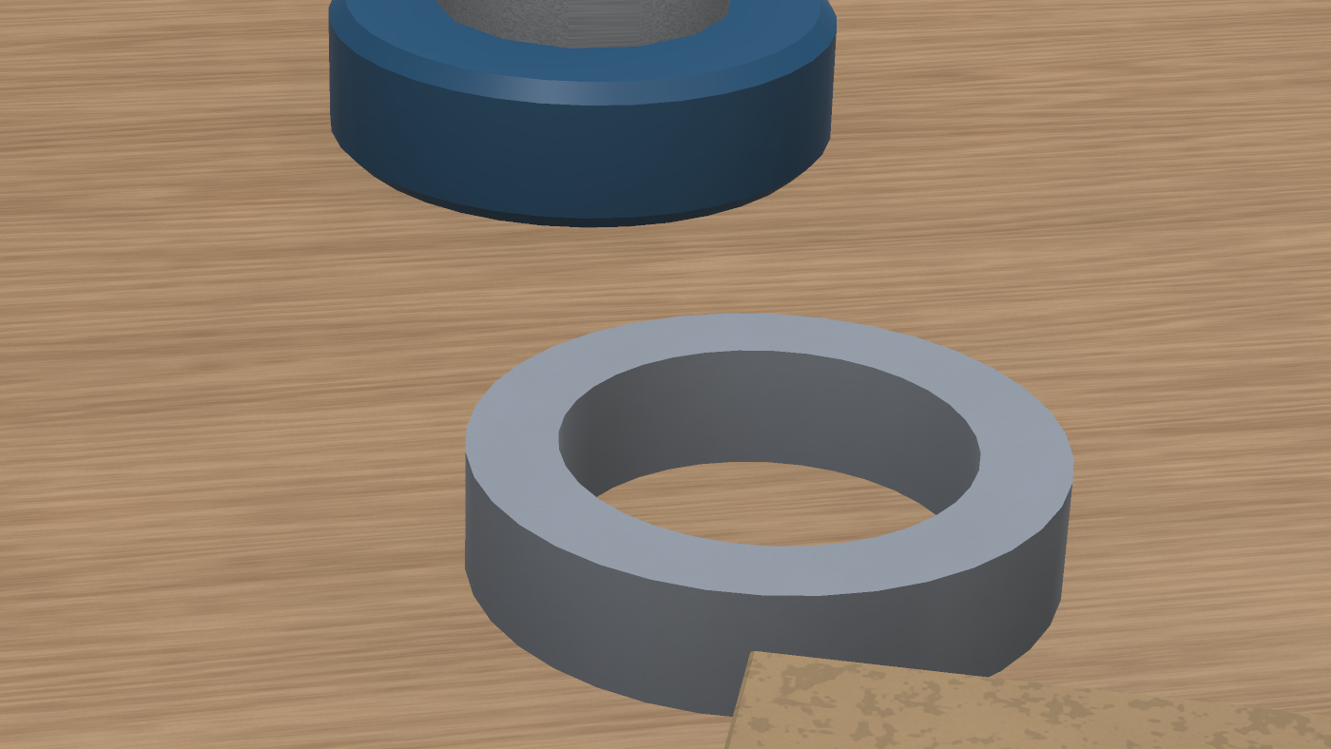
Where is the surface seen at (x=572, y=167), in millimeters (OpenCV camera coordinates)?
(-21, -46, 704)

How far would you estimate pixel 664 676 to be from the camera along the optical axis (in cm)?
53.3

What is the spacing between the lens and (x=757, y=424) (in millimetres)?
612

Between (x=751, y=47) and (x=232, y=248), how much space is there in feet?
0.41

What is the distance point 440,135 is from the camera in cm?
71.0

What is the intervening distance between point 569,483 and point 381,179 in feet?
0.63

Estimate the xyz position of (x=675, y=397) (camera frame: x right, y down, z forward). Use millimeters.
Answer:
(2, 4, 606)

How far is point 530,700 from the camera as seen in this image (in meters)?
0.54

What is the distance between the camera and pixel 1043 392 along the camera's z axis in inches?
25.49

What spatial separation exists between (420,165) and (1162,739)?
11.50 inches

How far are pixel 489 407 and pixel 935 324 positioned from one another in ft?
0.43

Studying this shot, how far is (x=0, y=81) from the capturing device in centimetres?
78.4

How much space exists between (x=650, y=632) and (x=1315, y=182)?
0.29 metres

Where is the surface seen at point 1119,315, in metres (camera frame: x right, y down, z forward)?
(0.097, -0.013, 0.682)

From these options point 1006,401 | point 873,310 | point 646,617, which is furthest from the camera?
point 873,310

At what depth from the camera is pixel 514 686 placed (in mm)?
540

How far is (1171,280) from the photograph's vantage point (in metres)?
0.70

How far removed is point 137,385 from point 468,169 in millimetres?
107

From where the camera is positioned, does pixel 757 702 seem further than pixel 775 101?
No

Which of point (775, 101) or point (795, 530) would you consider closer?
point (795, 530)

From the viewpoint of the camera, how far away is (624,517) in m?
0.55

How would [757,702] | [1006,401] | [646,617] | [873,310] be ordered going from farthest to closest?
1. [873,310]
2. [1006,401]
3. [646,617]
4. [757,702]
